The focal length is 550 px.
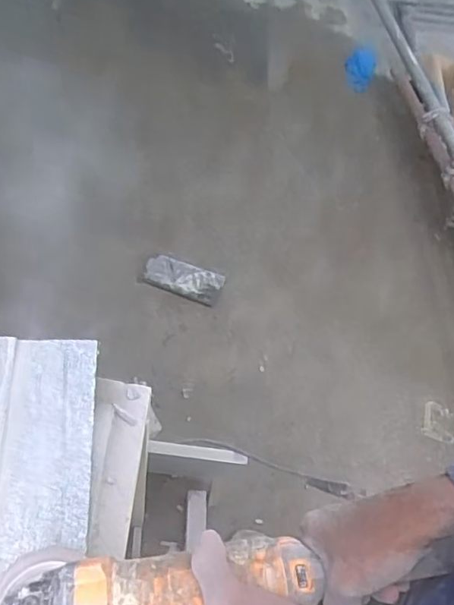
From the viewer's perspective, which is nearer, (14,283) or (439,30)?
(14,283)

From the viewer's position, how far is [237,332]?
59.77 inches

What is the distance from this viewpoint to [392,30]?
2253 millimetres

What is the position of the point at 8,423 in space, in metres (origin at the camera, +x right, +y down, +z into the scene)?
(-0.217, 0.120, 0.538)

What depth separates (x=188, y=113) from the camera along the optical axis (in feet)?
6.407

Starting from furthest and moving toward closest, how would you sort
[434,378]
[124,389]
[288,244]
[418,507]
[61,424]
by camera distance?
[288,244], [434,378], [124,389], [61,424], [418,507]

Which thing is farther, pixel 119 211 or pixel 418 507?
pixel 119 211

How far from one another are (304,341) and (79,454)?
106.0 cm

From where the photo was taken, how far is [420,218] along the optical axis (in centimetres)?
175.1

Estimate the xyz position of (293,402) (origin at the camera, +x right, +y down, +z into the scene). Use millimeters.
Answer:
(173, 262, 1426)

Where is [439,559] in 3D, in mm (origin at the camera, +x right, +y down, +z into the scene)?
(167, 201, 424)

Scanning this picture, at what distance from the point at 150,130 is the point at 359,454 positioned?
4.206 ft

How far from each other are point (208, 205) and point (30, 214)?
531mm

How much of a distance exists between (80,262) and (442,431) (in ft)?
3.694

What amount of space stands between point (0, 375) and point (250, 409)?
3.031ft

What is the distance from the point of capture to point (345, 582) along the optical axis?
37.4 cm

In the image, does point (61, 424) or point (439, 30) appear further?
point (439, 30)

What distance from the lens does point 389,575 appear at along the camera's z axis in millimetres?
375

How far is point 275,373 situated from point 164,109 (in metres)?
1.022

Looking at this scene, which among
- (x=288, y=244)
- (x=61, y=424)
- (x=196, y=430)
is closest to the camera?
(x=61, y=424)

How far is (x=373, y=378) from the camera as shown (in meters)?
1.495

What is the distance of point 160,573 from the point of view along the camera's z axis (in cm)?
40.3

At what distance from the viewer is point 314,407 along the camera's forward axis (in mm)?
1431
